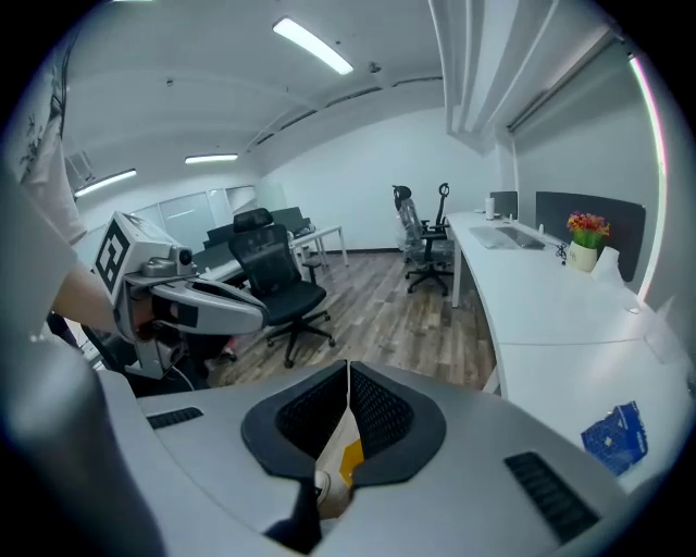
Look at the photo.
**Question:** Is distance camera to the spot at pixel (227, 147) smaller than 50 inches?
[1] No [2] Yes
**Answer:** [1]

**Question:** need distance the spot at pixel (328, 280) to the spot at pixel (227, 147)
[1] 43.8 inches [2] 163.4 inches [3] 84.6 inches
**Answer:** [2]

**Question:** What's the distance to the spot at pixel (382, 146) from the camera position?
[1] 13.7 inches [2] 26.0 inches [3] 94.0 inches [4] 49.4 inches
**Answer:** [3]

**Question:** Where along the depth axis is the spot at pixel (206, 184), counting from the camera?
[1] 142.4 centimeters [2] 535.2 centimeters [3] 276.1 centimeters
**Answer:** [3]

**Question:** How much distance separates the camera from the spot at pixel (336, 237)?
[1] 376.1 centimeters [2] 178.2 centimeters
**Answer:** [1]

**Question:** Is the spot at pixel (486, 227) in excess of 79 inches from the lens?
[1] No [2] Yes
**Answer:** [1]

